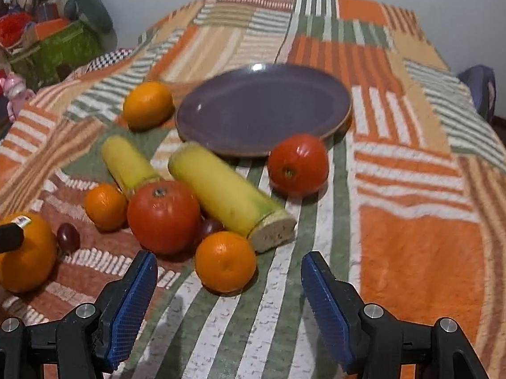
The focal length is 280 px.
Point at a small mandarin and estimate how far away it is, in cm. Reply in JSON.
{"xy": [225, 260], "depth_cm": 14.2}
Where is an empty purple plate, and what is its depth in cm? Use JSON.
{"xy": [262, 108], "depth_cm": 29.6}
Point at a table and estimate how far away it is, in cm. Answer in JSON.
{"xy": [434, 241], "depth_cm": 15.2}
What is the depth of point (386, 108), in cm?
27.3
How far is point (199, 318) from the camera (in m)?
0.13
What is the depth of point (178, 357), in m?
0.12
